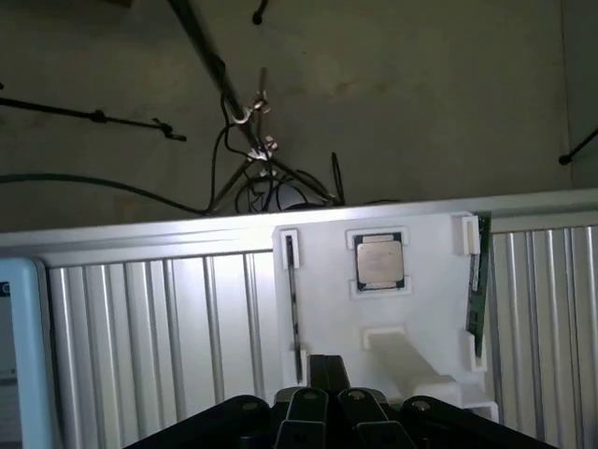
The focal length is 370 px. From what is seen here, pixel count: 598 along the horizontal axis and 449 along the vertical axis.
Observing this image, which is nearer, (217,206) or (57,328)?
(57,328)

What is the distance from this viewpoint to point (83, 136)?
122.7 cm

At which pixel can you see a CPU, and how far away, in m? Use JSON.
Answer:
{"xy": [379, 259], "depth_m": 0.339}

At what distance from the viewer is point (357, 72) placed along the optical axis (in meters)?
1.23

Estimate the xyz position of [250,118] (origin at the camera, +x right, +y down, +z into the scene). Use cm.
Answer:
(-7.0, -16.4, 54.6)

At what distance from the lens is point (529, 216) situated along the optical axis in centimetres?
36.2

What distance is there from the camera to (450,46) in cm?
123.6

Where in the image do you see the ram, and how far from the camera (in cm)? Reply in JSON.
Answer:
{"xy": [479, 282], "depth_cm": 33.6}

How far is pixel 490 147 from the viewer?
1.23 metres

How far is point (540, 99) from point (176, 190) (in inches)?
50.07

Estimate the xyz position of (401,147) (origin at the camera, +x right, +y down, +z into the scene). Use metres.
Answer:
(0.345, -0.272, 1.227)

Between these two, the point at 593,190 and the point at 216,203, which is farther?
the point at 216,203

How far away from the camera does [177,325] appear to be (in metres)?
0.36

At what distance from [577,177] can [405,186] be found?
583mm

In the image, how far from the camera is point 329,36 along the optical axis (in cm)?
122.7

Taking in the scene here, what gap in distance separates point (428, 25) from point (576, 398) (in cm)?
123.1

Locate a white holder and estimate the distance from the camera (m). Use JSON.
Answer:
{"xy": [412, 309], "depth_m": 0.352}

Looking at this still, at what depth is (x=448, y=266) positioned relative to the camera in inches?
13.90

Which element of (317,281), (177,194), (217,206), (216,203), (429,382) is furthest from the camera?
(177,194)

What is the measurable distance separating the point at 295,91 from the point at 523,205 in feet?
3.26
